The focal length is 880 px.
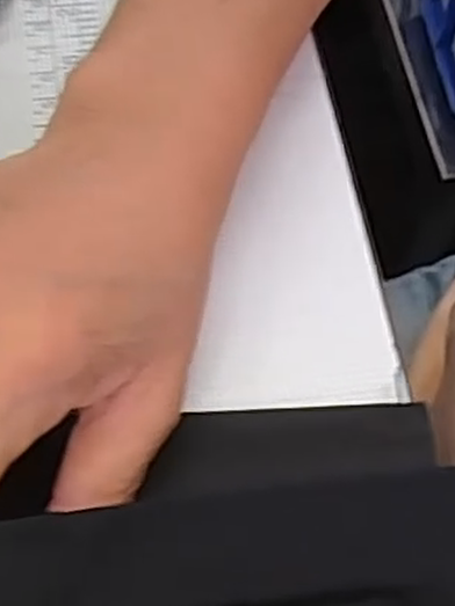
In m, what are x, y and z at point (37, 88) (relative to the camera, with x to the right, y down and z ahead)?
(-0.057, -0.064, 0.264)

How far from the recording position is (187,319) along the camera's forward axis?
0.671 feet

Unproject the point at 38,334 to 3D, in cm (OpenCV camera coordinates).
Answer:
(-3.7, 0.6, 16.7)

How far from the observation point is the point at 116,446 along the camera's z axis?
7.60 inches

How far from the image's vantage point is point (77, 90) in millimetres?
222

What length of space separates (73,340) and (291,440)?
2.70 inches

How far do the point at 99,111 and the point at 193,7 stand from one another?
0.040m

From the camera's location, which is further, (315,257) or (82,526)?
(315,257)

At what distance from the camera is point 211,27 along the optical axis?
9.14 inches

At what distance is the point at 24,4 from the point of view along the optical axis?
0.279 m

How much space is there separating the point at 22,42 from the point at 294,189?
0.096m

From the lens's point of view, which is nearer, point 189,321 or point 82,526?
point 82,526

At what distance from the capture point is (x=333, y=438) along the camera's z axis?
0.217 metres

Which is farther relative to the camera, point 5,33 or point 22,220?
point 5,33

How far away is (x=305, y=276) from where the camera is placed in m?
0.289

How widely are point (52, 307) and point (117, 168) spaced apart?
1.87 inches

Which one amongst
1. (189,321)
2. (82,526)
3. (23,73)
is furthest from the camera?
(23,73)

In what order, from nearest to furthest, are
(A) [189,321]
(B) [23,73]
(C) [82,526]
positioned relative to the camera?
(C) [82,526] < (A) [189,321] < (B) [23,73]

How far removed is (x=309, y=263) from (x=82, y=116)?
100 millimetres

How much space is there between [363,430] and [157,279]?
6.5cm

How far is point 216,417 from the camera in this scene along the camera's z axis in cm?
21.8

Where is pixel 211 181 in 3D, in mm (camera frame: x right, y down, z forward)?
(-4, -29, 214)

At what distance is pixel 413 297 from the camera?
1.498ft
